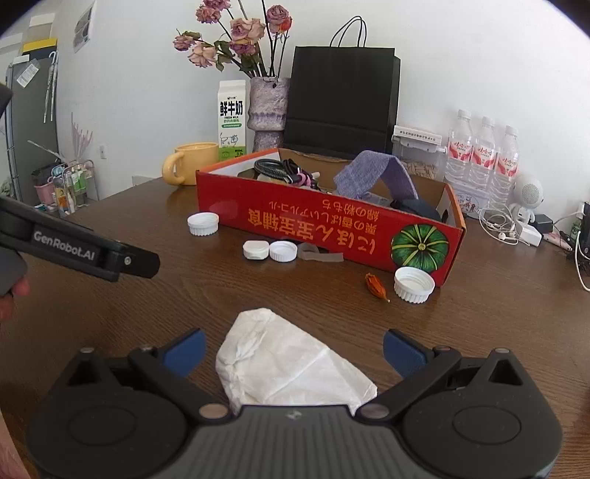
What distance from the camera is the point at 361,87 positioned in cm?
48.8

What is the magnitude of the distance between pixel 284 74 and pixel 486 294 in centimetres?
73.3

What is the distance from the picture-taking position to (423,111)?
20.96 inches

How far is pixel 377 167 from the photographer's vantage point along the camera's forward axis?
28.0 centimetres

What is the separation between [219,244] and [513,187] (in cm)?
63.8

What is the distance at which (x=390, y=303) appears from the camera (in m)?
0.241

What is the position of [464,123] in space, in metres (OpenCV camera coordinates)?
(0.387, -0.328, 0.479)

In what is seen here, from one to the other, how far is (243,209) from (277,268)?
3.77 inches

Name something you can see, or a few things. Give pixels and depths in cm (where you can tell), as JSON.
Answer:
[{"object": "tissue", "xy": [287, 364]}, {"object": "box", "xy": [332, 224], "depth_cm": 28.3}]

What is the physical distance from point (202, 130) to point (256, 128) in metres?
0.359

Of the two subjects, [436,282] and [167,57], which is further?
[167,57]

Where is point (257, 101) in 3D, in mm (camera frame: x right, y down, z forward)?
(-96, -416, 597)

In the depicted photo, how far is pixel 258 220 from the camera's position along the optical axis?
1.062 ft

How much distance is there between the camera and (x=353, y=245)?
286mm

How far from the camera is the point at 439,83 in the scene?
478 mm

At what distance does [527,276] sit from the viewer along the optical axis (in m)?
0.299

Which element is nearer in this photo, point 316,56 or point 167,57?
point 316,56

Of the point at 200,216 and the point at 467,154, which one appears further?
the point at 467,154
